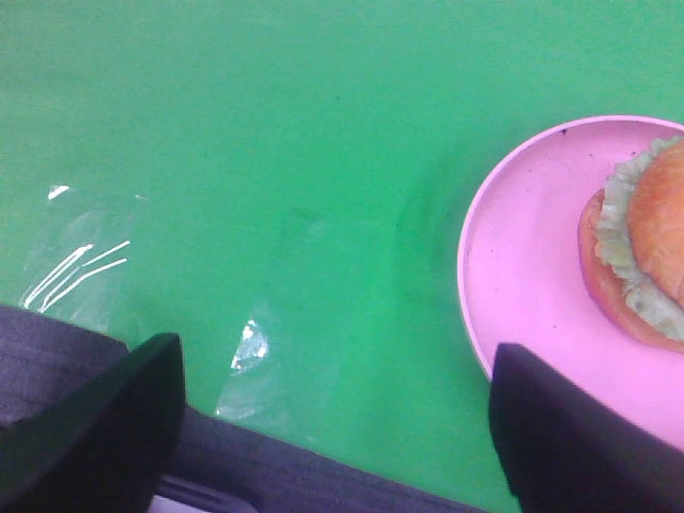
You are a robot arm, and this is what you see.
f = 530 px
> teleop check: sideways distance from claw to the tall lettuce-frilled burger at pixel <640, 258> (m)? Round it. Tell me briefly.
Something like 0.14 m right.
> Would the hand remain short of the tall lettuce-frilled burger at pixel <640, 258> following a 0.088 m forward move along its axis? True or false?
true
